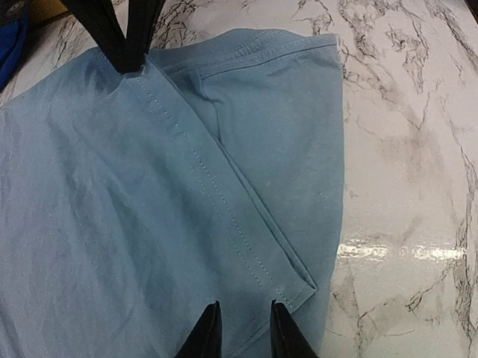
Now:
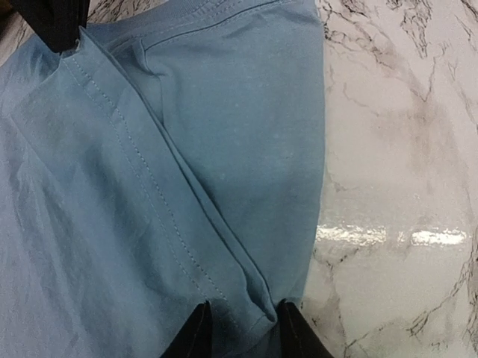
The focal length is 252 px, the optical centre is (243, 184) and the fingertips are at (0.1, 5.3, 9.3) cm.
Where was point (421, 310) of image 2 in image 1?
[416, 290]
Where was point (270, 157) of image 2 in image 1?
[304, 170]
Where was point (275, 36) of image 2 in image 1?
[306, 77]
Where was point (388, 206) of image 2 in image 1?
[389, 209]
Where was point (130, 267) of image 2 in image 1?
[192, 253]
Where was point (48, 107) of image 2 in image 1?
[113, 120]
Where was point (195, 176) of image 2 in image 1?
[248, 183]
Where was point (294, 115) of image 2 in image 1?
[322, 140]
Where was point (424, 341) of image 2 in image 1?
[420, 316]
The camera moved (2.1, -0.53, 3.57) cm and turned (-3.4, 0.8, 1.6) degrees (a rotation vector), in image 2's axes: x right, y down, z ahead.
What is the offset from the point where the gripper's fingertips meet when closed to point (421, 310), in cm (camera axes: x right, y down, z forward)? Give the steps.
Match in image 1: (416, 290)
Lens distortion: too large to triangulate
Depth by eye ≈ 9.0 cm
Right of the camera ≈ 8.6 cm
Down from the camera ≈ 6.1 cm
Offset = (right, down, depth) − fingertips = (8.6, 6.1, 9.0) − (0.1, 5.3, 9.3) = (8.5, 0.8, -0.3) cm
Between the fingers? no
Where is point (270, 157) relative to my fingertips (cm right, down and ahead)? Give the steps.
Match in image 1: (304, 170)
Lens distortion: small
With the camera's turn undone = (304, 170) rotated by (3.4, -0.8, -1.6) degrees = (300, 153)
Shift in x = 300 − 270 = 30 px
Pixels from centre = 300 − 243 = 57 px
Depth = (focal length × move right − pixels from centre × move ahead) / shift = (252 × 2.1 − 57 × 3.57) / 30 = (529.2 − 203.49) / 30 = 325.71 / 30 = 10.9 cm
Right of the camera = (x − centre x) × depth / focal length = (270 − 243) × 10.9 / 252 = 1.2 cm
Down from the camera = (y − centre y) × depth / focal length = (157 − 184) × 10.9 / 252 = -1.2 cm
Offset = (right, down, depth) − fingertips = (1.2, -1.2, 10.9) − (0.1, 5.3, 9.3) = (1.1, -6.5, 1.6) cm
Between the fingers? no
